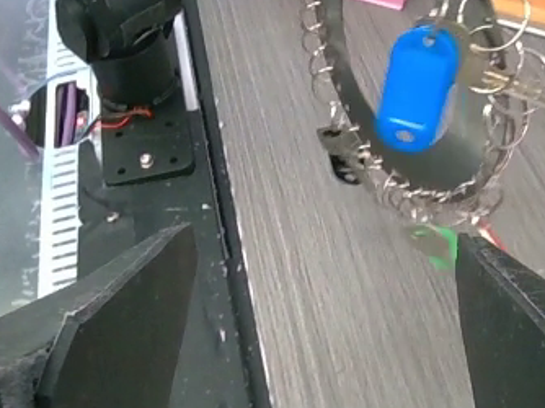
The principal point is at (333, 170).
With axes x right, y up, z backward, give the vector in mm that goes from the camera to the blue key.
[29, 36, -204]
